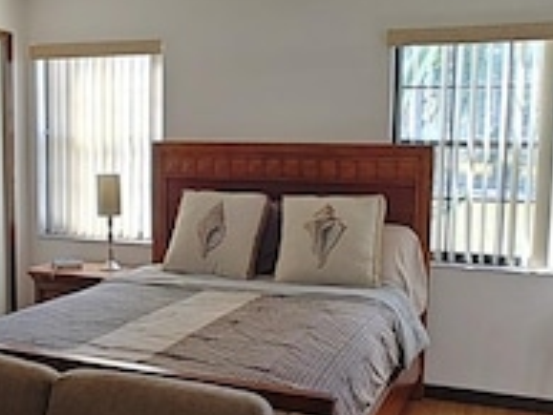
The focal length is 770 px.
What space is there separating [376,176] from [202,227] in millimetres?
941

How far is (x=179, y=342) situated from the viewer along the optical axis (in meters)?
2.61

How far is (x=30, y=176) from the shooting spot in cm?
487

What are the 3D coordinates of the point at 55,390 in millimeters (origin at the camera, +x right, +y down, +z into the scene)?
(-603, 497, 2016)

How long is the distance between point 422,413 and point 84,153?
2533 mm

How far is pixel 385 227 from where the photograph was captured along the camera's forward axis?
391 cm

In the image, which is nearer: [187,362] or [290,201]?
[187,362]

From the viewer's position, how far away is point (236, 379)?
87.6 inches

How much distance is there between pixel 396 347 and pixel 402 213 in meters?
1.00

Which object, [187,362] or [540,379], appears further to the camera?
[540,379]

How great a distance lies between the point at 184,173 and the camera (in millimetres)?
4318

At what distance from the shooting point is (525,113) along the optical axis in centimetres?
395

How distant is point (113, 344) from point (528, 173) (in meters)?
2.38

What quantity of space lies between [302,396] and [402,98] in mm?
2389

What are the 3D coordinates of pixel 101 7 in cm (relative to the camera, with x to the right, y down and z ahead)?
(-108, -122, 461)

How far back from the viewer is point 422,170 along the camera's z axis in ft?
13.0

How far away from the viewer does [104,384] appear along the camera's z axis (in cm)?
197

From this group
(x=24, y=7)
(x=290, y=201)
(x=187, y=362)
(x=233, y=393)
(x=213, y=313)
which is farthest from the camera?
(x=24, y=7)

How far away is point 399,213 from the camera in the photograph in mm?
4011

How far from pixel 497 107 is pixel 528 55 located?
0.28 metres

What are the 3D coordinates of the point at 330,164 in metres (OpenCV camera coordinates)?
(0.27, -0.22, 4.10)

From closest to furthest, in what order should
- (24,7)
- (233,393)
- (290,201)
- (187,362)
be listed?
(233,393)
(187,362)
(290,201)
(24,7)

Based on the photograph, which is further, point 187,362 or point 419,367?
point 419,367
